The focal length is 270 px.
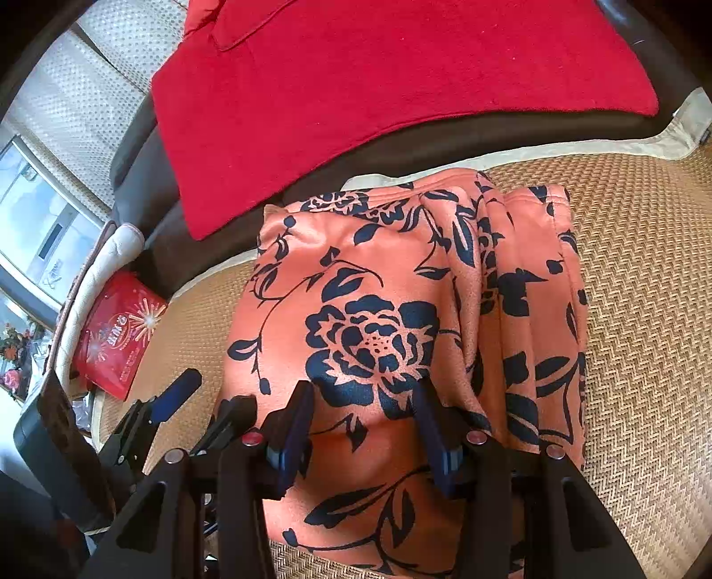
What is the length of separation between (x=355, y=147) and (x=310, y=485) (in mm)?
376

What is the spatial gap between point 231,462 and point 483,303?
12.0 centimetres

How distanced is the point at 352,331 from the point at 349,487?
0.250ft

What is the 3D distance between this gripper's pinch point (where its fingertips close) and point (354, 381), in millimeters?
7

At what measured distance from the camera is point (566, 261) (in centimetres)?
13.1

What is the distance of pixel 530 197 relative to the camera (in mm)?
159

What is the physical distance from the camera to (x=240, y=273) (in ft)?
1.306

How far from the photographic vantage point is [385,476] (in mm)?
96

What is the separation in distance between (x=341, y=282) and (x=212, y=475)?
0.403 feet

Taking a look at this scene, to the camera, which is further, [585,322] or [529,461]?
[585,322]

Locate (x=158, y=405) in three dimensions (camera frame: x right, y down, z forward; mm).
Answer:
(-162, 76, 167)

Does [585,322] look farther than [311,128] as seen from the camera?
No

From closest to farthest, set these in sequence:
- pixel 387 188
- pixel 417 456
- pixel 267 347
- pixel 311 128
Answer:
pixel 417 456 < pixel 267 347 < pixel 387 188 < pixel 311 128

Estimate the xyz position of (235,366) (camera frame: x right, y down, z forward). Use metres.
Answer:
(-0.082, 0.037, 0.165)

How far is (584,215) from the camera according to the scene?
0.521 feet

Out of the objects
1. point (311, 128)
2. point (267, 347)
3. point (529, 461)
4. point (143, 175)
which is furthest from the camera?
point (143, 175)

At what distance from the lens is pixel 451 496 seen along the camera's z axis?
0.064 m

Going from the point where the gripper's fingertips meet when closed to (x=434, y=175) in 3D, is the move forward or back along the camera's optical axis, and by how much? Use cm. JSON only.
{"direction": "forward", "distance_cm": 7.5}

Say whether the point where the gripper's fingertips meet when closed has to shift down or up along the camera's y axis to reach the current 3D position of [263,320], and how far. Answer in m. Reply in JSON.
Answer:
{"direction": "up", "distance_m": 0.030}

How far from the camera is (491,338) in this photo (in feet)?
0.359

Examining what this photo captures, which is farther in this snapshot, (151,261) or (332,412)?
(151,261)

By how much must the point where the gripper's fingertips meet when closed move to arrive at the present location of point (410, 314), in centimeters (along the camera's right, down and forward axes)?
(2.4, -3.5, 0.3)

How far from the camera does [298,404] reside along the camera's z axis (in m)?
0.100

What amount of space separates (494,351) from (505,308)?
0.068 ft

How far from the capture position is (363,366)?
128mm

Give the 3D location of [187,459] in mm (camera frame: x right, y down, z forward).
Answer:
(-54, 46, 64)

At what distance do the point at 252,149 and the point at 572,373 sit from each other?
0.486 m
